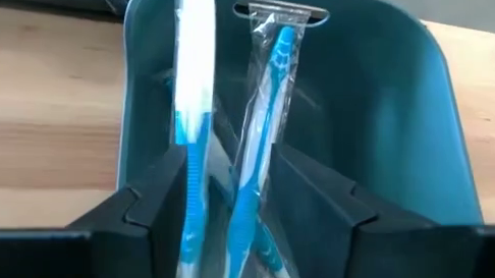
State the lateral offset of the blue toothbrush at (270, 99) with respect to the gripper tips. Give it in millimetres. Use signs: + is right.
+18
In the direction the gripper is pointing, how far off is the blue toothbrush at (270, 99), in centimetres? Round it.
4
